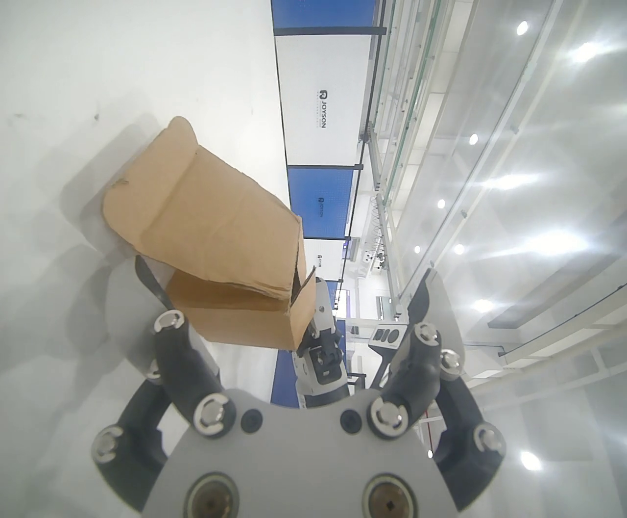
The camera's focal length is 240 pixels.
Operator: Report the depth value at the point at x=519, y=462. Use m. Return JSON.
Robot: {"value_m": 4.1}
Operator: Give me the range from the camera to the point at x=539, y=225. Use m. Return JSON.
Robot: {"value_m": 3.7}
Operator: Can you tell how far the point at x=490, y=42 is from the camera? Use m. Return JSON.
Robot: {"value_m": 3.6}
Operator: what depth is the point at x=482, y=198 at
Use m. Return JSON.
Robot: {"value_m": 4.4}
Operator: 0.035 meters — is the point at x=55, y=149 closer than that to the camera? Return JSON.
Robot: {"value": false}
